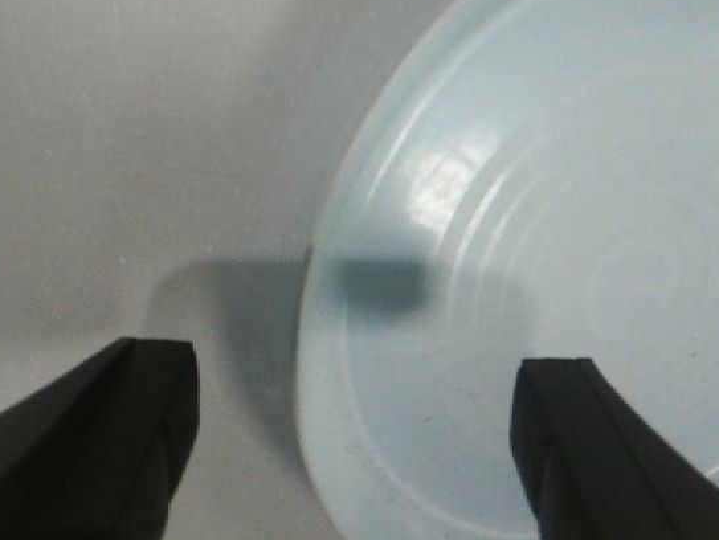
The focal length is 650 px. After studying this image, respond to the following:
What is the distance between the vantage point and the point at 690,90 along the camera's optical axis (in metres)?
0.153

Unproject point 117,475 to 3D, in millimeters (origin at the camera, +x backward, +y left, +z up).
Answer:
(-79, 29, -24)

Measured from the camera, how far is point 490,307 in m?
0.158

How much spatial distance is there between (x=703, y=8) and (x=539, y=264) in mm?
68

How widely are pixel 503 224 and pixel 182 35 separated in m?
0.080

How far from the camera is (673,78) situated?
15.0cm

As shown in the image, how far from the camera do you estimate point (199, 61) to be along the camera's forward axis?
12.2 cm

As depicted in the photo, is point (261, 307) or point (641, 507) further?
point (261, 307)

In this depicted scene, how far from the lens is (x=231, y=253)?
0.454 feet

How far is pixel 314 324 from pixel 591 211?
0.072 m

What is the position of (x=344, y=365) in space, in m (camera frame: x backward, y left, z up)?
(-0.153, 0.003, -0.022)

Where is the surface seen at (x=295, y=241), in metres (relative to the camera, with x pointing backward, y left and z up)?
(-0.141, 0.014, 0.006)

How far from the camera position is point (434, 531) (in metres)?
0.175

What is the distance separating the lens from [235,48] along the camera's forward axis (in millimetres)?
123

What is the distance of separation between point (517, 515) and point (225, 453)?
0.085 meters

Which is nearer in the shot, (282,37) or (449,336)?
(282,37)

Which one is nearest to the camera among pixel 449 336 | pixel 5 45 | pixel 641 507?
pixel 641 507

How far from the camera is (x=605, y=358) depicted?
0.175 metres

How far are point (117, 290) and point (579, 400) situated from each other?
0.092m

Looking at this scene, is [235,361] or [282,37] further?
[235,361]

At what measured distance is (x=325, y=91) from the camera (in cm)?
13.0

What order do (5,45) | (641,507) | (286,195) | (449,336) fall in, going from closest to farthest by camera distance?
1. (641,507)
2. (5,45)
3. (286,195)
4. (449,336)
